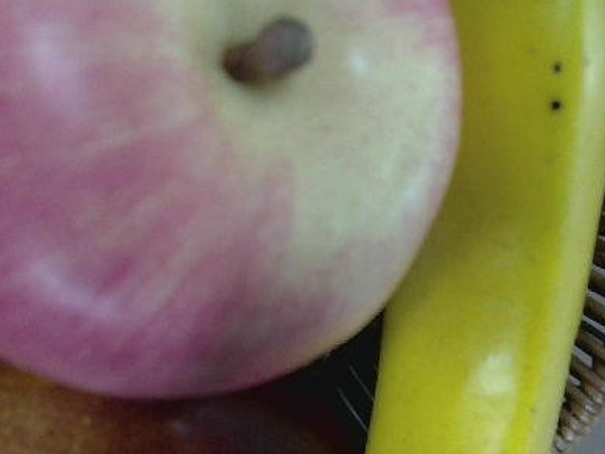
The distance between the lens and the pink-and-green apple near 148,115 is 8 centimeters.
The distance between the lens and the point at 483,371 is 12 centimeters.
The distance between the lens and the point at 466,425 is 12 centimeters.
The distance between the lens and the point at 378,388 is 13 centimeters.
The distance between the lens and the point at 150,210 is 8 centimeters.
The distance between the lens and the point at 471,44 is 10 centimeters.
